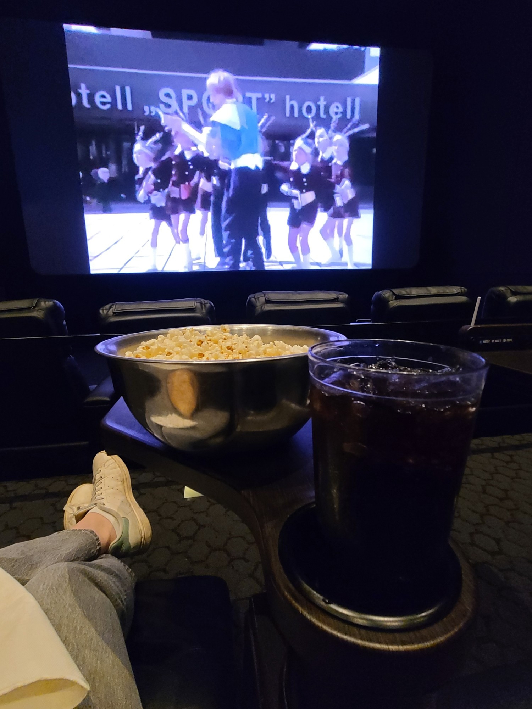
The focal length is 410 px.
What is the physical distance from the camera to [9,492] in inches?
76.0

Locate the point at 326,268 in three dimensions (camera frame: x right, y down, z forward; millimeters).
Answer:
(683, -976, 4676)

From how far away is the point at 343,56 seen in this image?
13.7ft

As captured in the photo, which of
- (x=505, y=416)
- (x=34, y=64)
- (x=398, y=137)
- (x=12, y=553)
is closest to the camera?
(x=12, y=553)

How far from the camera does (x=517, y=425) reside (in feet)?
7.96

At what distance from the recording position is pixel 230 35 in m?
3.98

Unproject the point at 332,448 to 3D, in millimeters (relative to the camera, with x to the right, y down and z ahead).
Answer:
(65, 91, 401)

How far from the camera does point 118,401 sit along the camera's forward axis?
875 millimetres

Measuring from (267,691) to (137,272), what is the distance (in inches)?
169

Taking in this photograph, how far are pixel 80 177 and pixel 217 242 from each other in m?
1.48

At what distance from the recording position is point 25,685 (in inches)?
17.8

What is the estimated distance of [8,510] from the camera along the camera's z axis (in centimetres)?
179

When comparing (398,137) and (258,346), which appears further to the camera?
(398,137)

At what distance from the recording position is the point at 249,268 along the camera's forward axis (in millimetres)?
4582

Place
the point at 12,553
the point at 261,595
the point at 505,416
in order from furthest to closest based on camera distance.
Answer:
the point at 505,416
the point at 261,595
the point at 12,553

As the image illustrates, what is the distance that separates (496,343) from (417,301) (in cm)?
68

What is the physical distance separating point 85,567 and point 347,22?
5.07 metres

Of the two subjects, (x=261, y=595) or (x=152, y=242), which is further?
(x=152, y=242)

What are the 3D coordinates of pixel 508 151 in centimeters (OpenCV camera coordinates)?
(261, -219, 445)

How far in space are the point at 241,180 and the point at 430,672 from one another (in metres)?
4.58

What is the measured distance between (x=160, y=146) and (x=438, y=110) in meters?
3.10

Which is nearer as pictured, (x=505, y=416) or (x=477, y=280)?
(x=505, y=416)

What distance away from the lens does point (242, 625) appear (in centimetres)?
120
